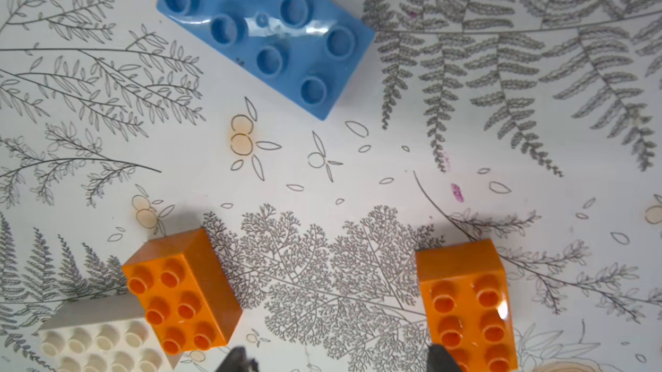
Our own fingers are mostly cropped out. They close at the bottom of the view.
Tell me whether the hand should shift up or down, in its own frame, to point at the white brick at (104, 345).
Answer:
down
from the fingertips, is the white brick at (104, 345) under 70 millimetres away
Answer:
no
